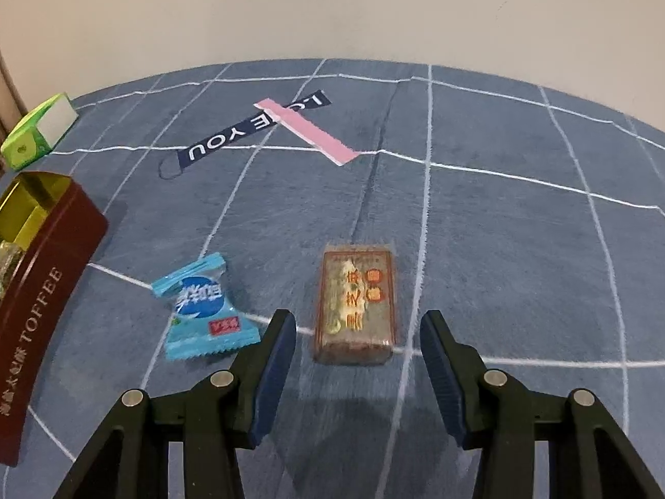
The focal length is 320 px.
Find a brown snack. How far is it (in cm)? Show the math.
Position in the image: (357, 303)
Edges: (319, 304), (394, 304)
Size in pixels = 394 - 319 = 75 px
Actual size ≈ 3.0 cm
Distance = focal length · actual size / size in pixels = 320 · 3.0 / 75 = 12.8 cm
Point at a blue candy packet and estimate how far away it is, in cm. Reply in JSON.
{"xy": [205, 324], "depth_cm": 12.4}
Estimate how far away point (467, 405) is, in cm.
6.9
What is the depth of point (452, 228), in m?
0.173
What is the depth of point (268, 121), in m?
0.248
